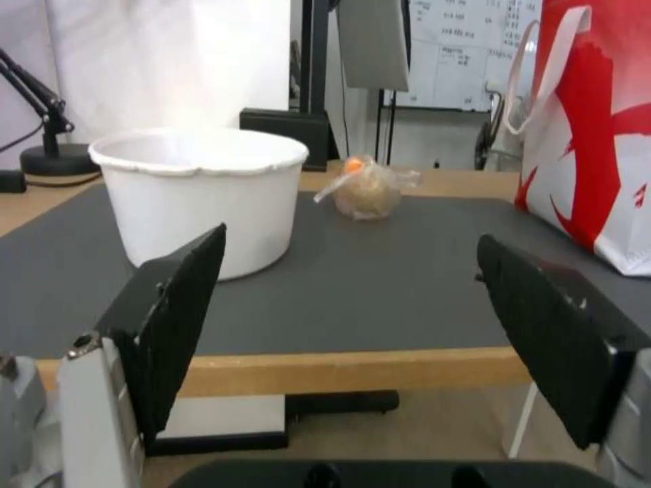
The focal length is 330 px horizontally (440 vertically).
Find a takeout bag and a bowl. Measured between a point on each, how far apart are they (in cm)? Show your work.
Takeout bag: at (590, 129), depth ≈ 41.9 cm
Bowl: at (200, 196), depth ≈ 28.5 cm
Difference in the image plane ≈ 45.6 cm
Depth difference = 41.9 - 28.5 = 13.4 cm
Distance = √(difference in the image plane² + depth difference²) = √(45.6² + 13.4²) = 47.5 cm
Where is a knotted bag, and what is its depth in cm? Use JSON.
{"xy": [366, 188], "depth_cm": 47.6}
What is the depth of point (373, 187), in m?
0.475
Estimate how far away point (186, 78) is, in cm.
79.4
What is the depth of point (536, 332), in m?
0.092
